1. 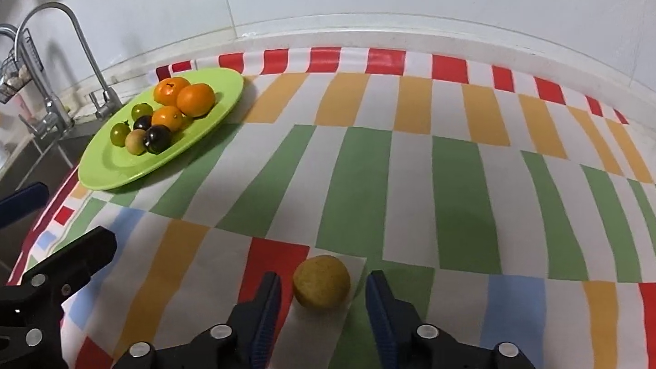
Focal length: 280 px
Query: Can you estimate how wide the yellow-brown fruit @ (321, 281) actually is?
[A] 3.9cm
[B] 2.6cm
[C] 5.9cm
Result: B
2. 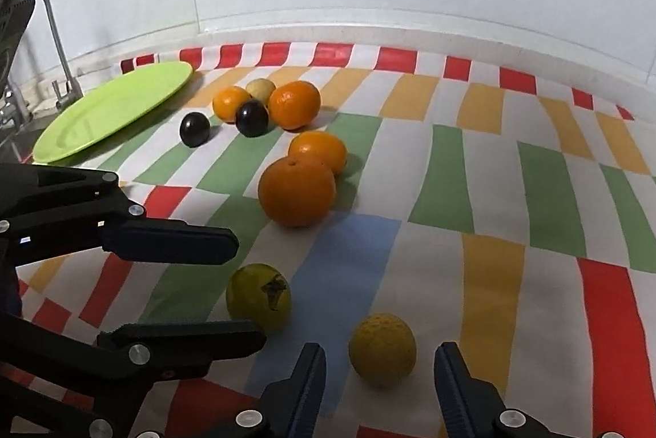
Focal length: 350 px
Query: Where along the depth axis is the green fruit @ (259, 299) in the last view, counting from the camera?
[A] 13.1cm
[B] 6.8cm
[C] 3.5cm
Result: A
